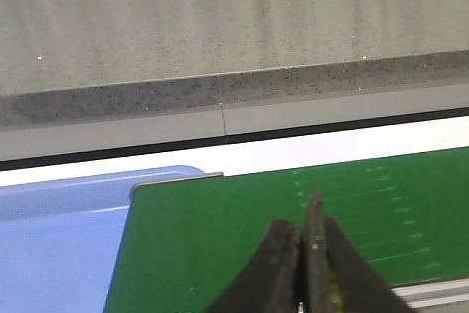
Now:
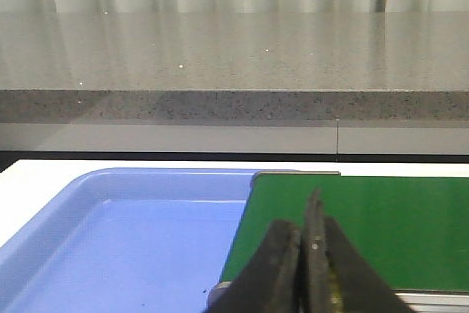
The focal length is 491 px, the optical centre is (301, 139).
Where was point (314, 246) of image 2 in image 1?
on the gripper
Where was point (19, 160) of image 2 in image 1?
out of view
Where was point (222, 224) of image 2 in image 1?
[107, 237]
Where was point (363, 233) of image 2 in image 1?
[247, 241]
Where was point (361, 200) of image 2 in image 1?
[245, 202]
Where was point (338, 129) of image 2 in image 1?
[223, 112]
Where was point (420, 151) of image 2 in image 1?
[307, 124]
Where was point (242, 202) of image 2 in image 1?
[128, 207]
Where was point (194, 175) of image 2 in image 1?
[69, 187]
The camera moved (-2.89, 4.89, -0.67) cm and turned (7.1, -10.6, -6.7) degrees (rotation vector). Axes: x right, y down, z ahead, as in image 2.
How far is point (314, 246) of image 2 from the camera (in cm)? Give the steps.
In image 1: it moves with the camera, so can't triangulate
Depth ≈ 9.7 cm
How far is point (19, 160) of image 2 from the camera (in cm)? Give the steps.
In image 1: out of view, so can't triangulate
Depth ≈ 61.9 cm
